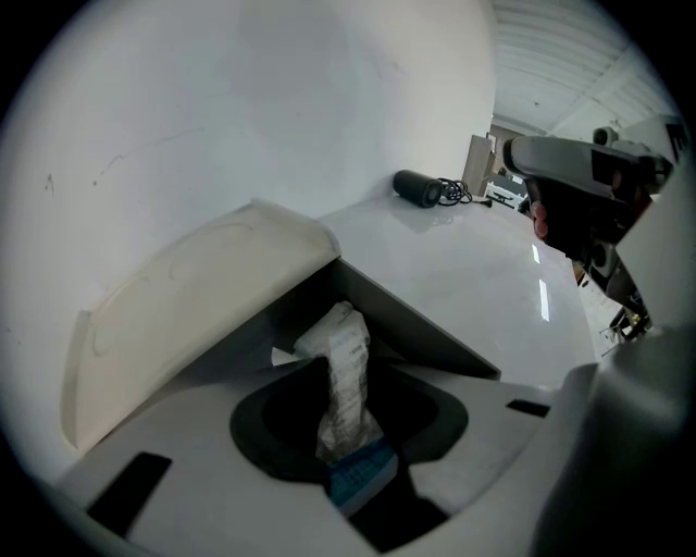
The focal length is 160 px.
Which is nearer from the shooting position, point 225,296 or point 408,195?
point 225,296

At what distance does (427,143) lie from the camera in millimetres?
411

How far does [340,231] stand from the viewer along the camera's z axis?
0.27 meters

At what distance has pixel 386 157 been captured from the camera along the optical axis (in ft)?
1.08

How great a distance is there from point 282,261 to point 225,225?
97 millimetres

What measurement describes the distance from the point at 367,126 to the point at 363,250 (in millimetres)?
255

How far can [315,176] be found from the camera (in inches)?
9.75

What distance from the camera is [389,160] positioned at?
34.4 cm

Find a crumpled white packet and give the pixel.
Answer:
[338,332]

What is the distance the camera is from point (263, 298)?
0.09 metres

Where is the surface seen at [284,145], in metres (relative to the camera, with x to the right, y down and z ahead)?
(-0.088, -0.187, 0.184)

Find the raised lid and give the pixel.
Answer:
(195,306)

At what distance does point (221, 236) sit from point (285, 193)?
0.457 feet

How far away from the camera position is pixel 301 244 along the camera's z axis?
11.7cm

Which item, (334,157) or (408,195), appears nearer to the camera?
(334,157)

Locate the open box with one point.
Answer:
(419, 327)

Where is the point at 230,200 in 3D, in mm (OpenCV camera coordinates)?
(-154, -103, 177)

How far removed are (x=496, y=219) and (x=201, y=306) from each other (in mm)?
607

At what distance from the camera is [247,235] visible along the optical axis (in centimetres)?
12.6

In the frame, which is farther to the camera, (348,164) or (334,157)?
(348,164)
